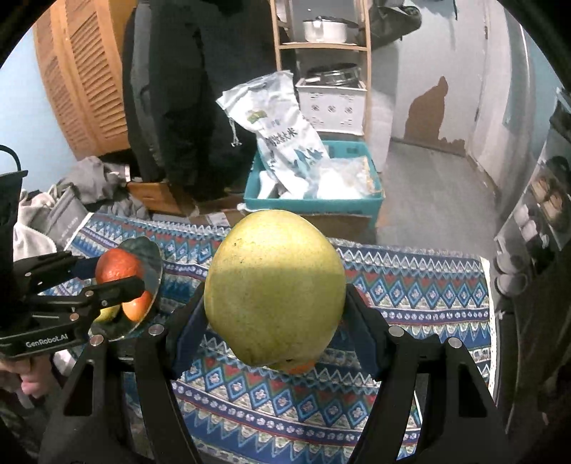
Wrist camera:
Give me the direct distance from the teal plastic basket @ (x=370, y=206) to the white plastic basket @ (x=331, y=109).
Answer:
approx. 348 millimeters
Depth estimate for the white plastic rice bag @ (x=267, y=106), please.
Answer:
approx. 517 millimeters
